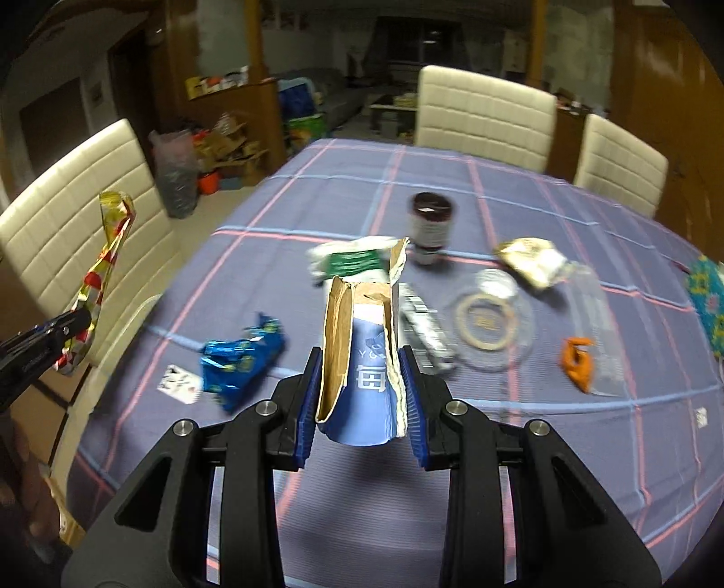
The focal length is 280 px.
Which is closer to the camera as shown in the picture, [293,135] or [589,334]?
[589,334]

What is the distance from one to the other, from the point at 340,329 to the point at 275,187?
376mm

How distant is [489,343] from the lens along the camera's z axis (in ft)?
0.720

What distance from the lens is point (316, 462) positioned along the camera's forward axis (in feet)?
0.515

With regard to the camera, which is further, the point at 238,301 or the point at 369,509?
the point at 238,301

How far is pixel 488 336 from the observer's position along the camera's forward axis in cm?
22.4

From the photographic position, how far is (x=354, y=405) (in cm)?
10.2

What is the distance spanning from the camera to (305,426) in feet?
0.237

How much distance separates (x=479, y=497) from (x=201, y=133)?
2607 mm

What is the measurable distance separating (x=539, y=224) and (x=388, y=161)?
292mm

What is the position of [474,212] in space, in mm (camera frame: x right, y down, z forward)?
(160, -111, 364)

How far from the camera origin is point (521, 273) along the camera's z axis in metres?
0.256

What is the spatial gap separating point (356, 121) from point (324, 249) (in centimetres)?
398.1

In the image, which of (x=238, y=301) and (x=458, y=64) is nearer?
(x=238, y=301)

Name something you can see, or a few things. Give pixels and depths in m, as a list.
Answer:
- purple checked table [452, 181]: 0.431 m
- small card [178, 385]: 0.189 m
- beige wrapper [534, 258]: 0.248 m
- blue wrapper [239, 362]: 0.174 m
- dark jar [430, 226]: 0.244 m
- orange scrap [577, 362]: 0.187 m

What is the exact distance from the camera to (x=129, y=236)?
451mm

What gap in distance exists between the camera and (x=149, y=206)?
47.9 centimetres

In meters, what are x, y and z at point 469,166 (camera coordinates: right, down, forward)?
(0.214, -0.247, 0.487)
